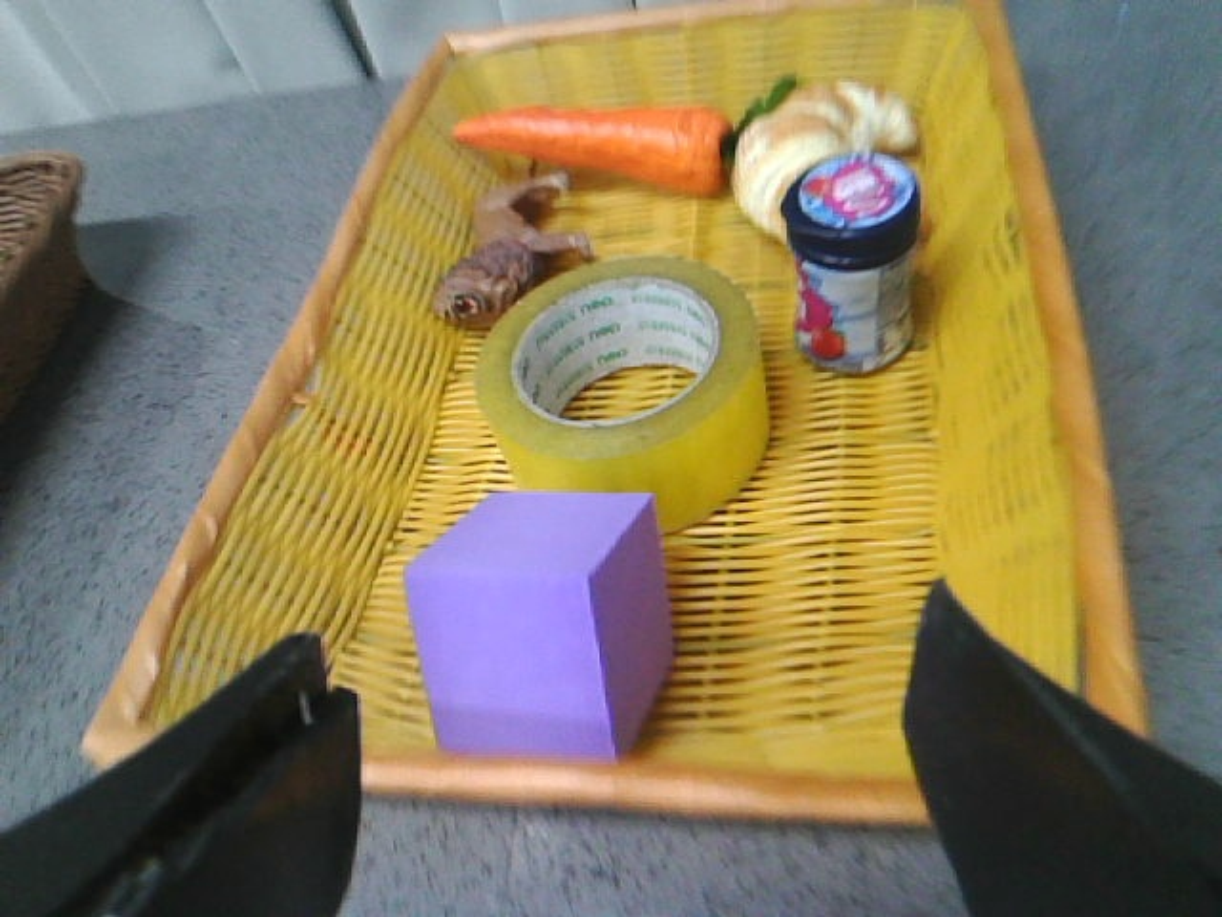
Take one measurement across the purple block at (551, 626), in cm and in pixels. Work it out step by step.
Actual size ≈ 7.6 cm
Opposite edges: (413, 626), (671, 626)
Apparent size = 671 − 413 = 258 px
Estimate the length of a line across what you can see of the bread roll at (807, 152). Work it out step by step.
Actual size ≈ 8.7 cm
Opposite edges: (737, 202), (890, 94)
Apparent size = √((890 − 737)² + (202 − 94)²) = 187 px
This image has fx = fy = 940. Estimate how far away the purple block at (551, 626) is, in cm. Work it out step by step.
Depth = focal length × actual size / apparent size = 940 × 7.6 / 258 = 27.7 cm
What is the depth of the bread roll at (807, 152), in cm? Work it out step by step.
Depth = focal length × actual size / apparent size = 940 × 8.7 / 187 = 43.7 cm
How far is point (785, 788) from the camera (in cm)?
23.4
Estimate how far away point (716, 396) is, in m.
0.33
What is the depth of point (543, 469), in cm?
33.2
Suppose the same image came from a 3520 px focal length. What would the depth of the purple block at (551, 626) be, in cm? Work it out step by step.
Depth = focal length × actual size / apparent size = 3520 × 7.6 / 258 = 103.7 cm
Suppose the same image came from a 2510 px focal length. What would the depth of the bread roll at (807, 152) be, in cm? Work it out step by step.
Depth = focal length × actual size / apparent size = 2510 × 8.7 / 187 = 116.8 cm
